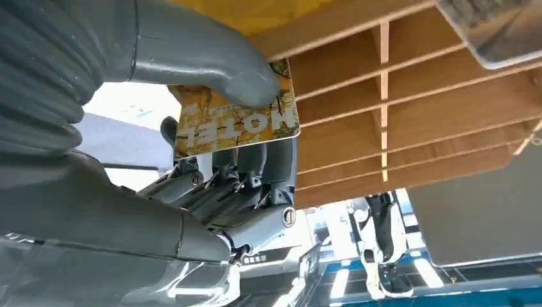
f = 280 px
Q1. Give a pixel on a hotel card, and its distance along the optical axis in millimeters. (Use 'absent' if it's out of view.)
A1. (x=238, y=121), 124 mm

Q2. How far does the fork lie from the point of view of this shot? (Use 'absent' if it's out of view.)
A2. absent

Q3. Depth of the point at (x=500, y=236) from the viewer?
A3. 285 mm

